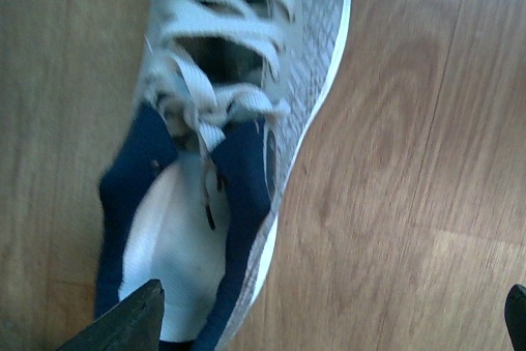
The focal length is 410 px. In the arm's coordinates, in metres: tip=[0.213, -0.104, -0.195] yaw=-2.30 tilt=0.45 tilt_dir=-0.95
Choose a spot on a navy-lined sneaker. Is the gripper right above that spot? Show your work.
Navy-lined sneaker: pixel (230, 105)
Going straight down, the gripper lands at: (288, 217)
Error right in the picture: about -0.028 m
Error up in the picture: about 0.051 m
Picture right, in the arm's axes = (cos(yaw), sin(yaw)) = (cos(-2.30), sin(-2.30)) = (-0.666, -0.746)
Picture up, in the arm's axes = (-sin(yaw), cos(yaw)) = (0.746, -0.666)
Move = error right * picture right + error up * picture up = -0.028 * (-0.666, -0.746) + 0.051 * (0.746, -0.666) = (0.057, -0.013) m
Target = tip + move = (0.213, -0.104) + (0.057, -0.013) = (0.270, -0.117) m
Length of the move = sqrt(0.057^2 + (-0.013)^2) = 0.058 m
Lined up (within 0.02 m)? 0.058 >= 0.02, so no
